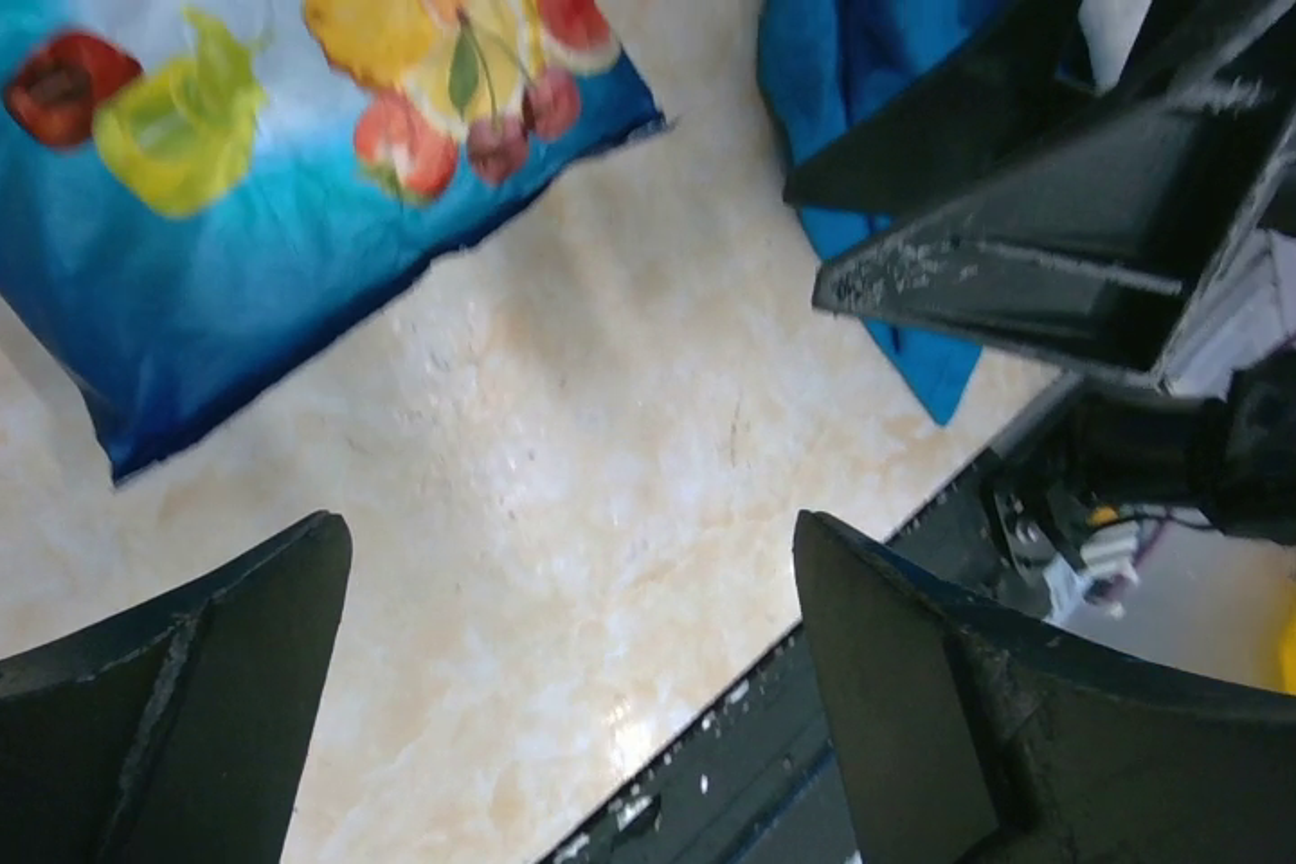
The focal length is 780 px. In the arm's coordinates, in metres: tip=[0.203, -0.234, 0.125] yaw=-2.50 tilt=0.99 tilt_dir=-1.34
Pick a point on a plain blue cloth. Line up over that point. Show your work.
Plain blue cloth: at (846, 49)
Where the gripper would land: (383, 492)
Offset right in the picture ≈ 0.180 m
Offset up in the picture ≈ 0.176 m
Picture right, in the arm's axes = (cos(yaw), sin(yaw)) = (cos(-2.50), sin(-2.50)) = (-0.801, -0.598)
Picture up, in the arm's axes = (-sin(yaw), cos(yaw)) = (0.598, -0.801)
Move = offset right × picture right + offset up × picture up = 0.180 × (-0.801, -0.598) + 0.176 × (0.598, -0.801) = (-0.039, -0.249) m
Target = tip + move = (0.203, -0.234) + (-0.039, -0.249) = (0.164, -0.483) m
Distance to move = √((-0.039)² + (-0.249)²) = 0.252 m
Lined up already (within 0.02 m)? 0.252 ≥ 0.02, so no
